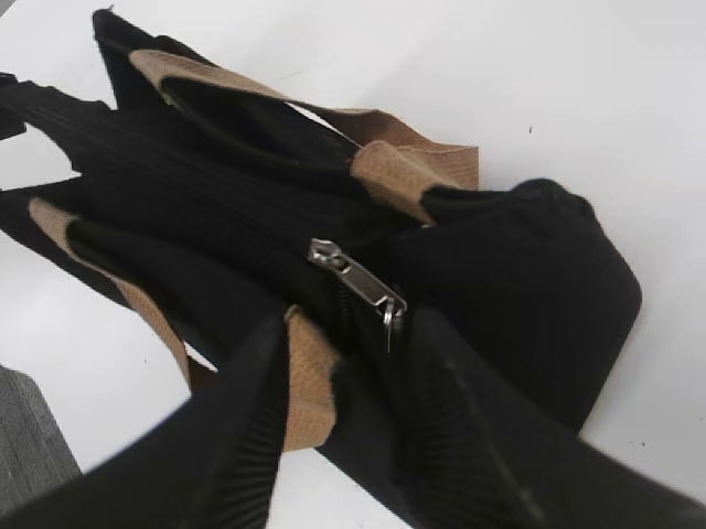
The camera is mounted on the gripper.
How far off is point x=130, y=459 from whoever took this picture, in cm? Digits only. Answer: 6.8
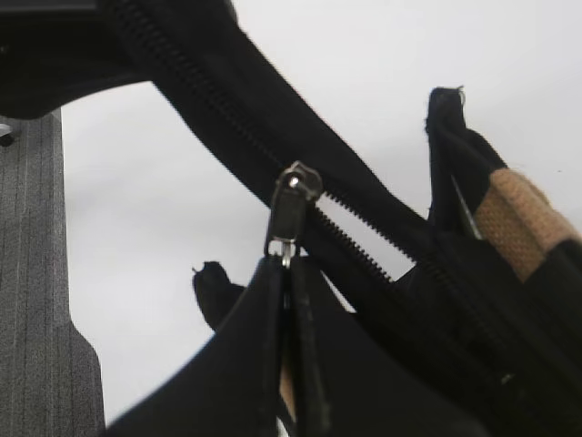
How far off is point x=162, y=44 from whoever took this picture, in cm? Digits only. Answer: 10.3
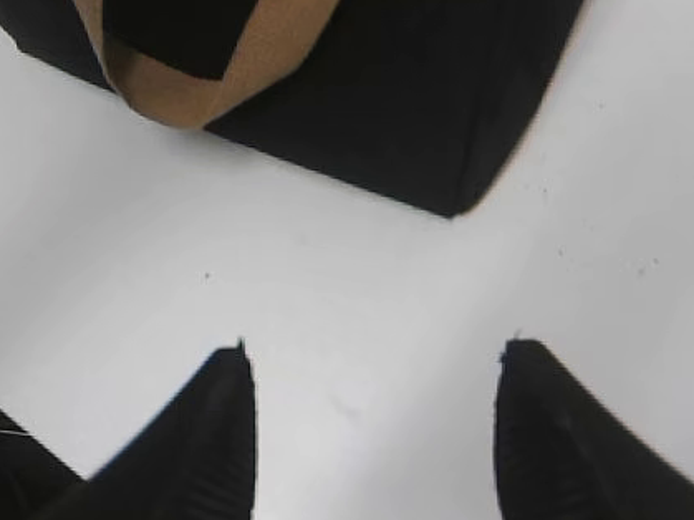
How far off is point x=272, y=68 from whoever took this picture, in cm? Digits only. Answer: 30.1
